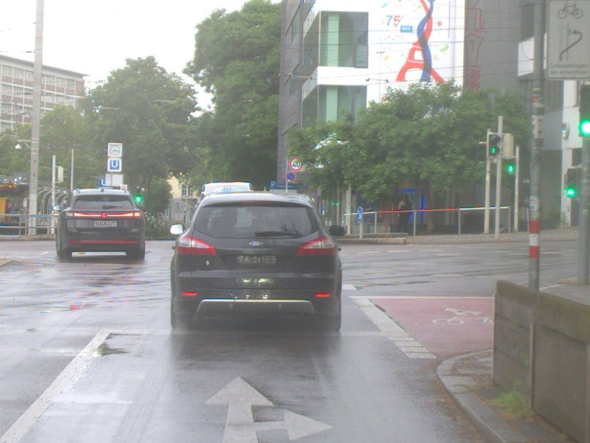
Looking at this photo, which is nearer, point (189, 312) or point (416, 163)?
point (189, 312)

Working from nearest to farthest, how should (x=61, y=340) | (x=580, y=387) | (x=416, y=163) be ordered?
(x=580, y=387), (x=61, y=340), (x=416, y=163)

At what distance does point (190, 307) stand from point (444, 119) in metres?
55.7

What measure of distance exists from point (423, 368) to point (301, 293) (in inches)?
133

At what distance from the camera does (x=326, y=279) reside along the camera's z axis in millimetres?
19092

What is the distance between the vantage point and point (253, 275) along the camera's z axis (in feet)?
62.4

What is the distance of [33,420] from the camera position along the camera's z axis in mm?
12103

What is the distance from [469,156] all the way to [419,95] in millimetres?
3421

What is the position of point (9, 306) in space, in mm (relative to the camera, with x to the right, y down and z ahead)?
(-3473, 1021, 23258)

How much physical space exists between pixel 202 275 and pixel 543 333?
710 cm

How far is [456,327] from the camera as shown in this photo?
68.2ft

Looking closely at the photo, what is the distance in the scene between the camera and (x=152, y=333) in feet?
62.6

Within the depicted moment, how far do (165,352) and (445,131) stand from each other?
55.1m

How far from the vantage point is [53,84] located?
74.6 m

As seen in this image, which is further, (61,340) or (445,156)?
(445,156)

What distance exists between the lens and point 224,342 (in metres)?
18.8

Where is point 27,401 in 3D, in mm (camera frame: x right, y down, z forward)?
(-1816, 1213, 12971)

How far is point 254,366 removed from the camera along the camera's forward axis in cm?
1591

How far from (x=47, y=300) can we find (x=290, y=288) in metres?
6.25

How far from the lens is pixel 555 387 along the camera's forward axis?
11.9m

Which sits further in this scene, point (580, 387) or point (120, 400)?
point (120, 400)

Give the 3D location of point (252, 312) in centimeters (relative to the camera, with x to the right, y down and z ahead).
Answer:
(-44, 94, 1971)

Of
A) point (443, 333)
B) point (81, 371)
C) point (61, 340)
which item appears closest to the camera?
point (81, 371)
